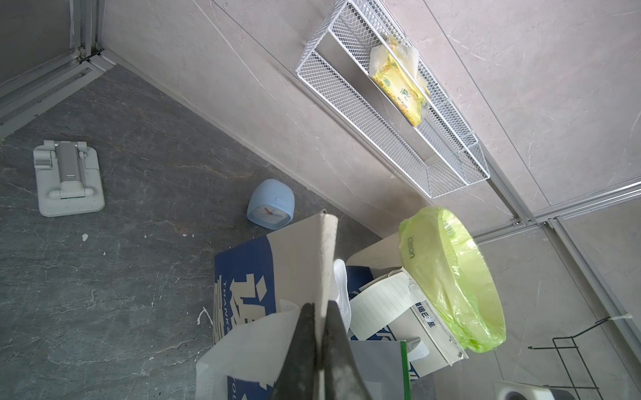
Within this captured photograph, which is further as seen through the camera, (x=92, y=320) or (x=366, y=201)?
(x=366, y=201)

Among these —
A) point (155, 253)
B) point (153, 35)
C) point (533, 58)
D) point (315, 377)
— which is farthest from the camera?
point (153, 35)

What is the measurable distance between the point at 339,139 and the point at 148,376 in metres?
0.56

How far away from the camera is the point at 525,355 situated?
2.084 feet

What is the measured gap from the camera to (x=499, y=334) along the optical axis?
436 millimetres

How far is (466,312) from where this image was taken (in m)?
0.40

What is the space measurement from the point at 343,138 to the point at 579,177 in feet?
2.19

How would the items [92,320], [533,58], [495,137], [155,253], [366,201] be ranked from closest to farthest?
1. [92,320]
2. [155,253]
3. [533,58]
4. [495,137]
5. [366,201]

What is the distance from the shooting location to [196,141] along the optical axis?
522 millimetres

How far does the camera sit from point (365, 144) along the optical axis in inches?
24.19

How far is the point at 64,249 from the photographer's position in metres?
0.32

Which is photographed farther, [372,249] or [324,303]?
[372,249]

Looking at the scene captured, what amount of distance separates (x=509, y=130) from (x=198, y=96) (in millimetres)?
766

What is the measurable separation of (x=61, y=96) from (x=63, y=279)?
0.30m

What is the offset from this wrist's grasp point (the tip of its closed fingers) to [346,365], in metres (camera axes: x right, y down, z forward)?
(0.008, -0.004, -0.031)

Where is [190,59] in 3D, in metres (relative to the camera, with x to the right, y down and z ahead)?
(-0.291, -0.277, 0.503)

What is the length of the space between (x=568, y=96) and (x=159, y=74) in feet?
3.00

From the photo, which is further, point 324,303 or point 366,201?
point 366,201

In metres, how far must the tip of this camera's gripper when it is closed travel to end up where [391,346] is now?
0.25

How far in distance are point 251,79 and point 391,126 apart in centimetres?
35.2

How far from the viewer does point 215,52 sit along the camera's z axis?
1.598 feet

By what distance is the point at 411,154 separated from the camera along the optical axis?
59.7 centimetres

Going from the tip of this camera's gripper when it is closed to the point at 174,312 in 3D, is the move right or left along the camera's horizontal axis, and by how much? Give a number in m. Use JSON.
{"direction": "left", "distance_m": 0.237}

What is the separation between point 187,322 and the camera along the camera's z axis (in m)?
0.37

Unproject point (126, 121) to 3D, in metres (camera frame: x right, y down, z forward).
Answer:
(-0.381, -0.130, 0.442)

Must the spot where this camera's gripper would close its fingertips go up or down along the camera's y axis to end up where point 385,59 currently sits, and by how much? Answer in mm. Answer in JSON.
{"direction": "up", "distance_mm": 246}

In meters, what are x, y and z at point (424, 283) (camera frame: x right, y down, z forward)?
(0.209, 0.172, 0.446)
